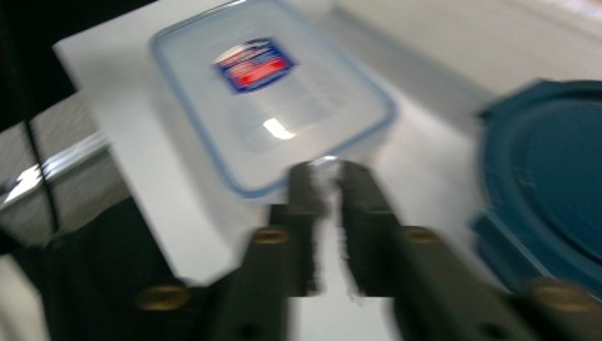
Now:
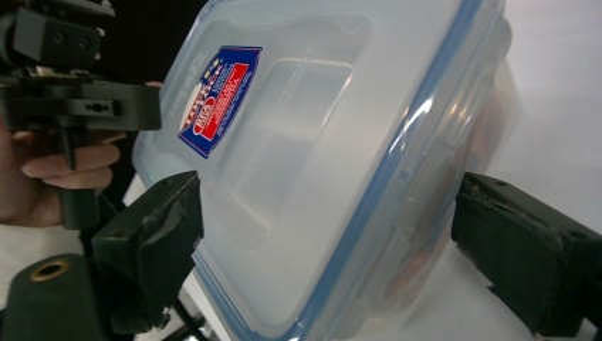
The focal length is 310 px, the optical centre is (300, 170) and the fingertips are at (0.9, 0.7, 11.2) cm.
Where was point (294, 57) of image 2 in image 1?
[309, 86]
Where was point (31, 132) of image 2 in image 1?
out of view
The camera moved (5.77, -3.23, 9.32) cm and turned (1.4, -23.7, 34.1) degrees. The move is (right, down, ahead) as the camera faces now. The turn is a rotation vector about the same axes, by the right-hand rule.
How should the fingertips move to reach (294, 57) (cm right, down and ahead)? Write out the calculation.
In image 1: (309, 86)
Lens distortion: small
Corrected for the turn = (309, 86) rotated by (-1.4, 23.7, -34.1) degrees = (386, 60)
Disparity in x = 386 - 294 = 92 px
Pixels from centre = 386 - 300 = 86 px
Depth = (focal length · move right - pixels from centre · move ahead) / disparity = (310 · 5.77 - 86 · 9.32) / 92 = (1788.7 - 801.52) / 92 = 987.18 / 92 = 10.7 cm
Right of the camera = (x - centre x) · depth / focal length = (294 - 300) · 10.7 / 310 = -0.2 cm
Down from the camera = (y - centre y) · depth / focal length = (57 - 170) · 10.7 / 310 = -3.9 cm
Offset = (right, down, depth) - fingertips = (-0.2, -3.9, 10.7) - (0.9, 0.7, 11.2) = (-1.1, -4.6, -0.5) cm
Between the fingers? no
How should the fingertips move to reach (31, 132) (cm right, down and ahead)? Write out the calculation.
In image 1: out of view, so can't triangulate
Depth by eye ≈ 19.8 cm
Right of the camera ≈ -17.4 cm
Down from the camera ≈ -2.4 cm
Offset = (right, down, depth) - fingertips = (-17.4, -2.4, 19.8) - (0.9, 0.7, 11.2) = (-18.3, -3.1, 8.6) cm
Between the fingers? no
